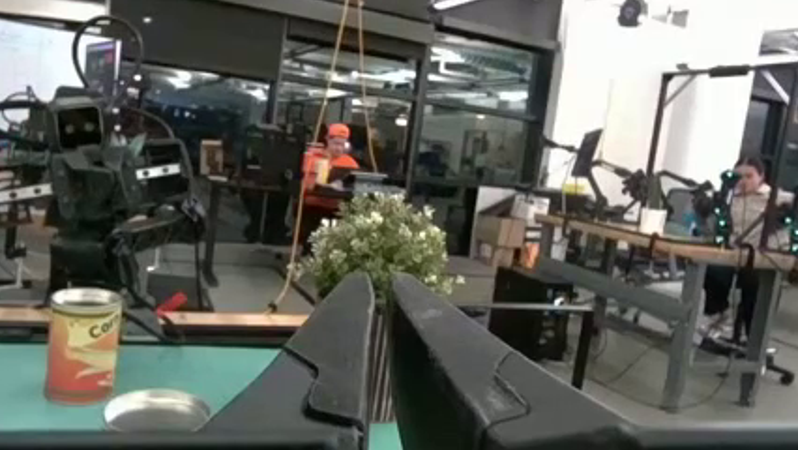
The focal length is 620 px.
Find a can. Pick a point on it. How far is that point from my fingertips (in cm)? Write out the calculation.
Where the fingertips would meet: pixel (395, 310), depth ≈ 10.9 cm
Can: pixel (85, 308), depth ≈ 48.2 cm
Forward = object depth − fingertip depth = 48.2 − 10.9 = 37.3 cm
Right of the fingertips ≈ -20.6 cm
Down from the fingertips ≈ 6.2 cm
Total distance = √(forward² + right² + down²) = √(37.3² + (-20.6)² + 6.2²) = 43.1 cm
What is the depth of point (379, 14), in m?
4.440
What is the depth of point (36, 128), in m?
0.551
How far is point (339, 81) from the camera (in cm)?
437.9
